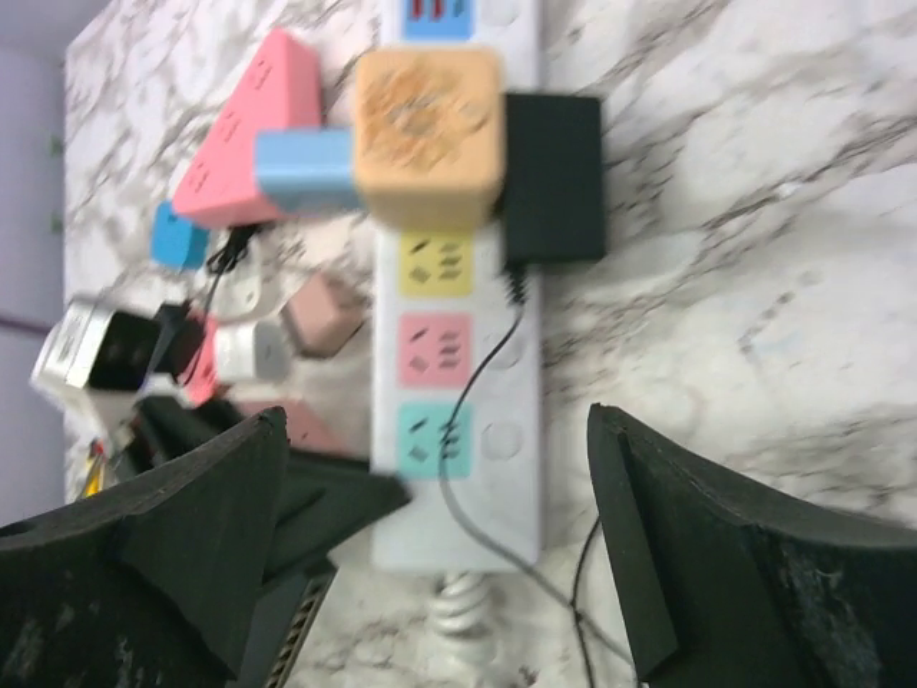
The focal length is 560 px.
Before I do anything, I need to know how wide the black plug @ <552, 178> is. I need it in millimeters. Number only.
39

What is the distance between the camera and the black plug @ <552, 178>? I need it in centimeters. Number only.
22.2

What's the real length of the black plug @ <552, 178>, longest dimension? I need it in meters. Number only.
0.068

